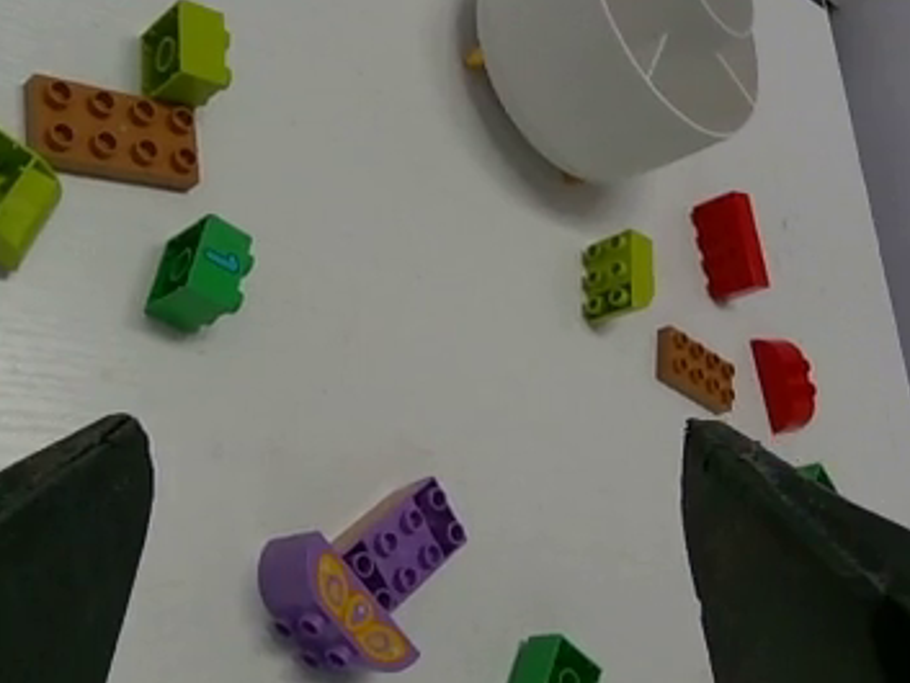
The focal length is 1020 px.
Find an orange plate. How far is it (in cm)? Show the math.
Pixel: (112, 135)
Edges: (28, 118), (197, 152)
Span in the image = √((197 - 28)² + (152 - 118)²) = 172 px
Physical span ≈ 6.2 cm
Distance from the camera = focal length × physical span / span in the image = 1020 × 6.2 / 172 = 36.8 cm
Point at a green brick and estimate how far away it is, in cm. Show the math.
Pixel: (199, 271)
Edges: (184, 330), (223, 221)
Span in the image = √((223 - 184)² + (330 - 221)²) = 116 px
Physical span ≈ 4.2 cm
Distance from the camera = focal length × physical span / span in the image = 1020 × 4.2 / 116 = 36.9 cm
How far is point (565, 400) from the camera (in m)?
0.520
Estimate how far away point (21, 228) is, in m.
0.326
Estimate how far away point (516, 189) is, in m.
0.539
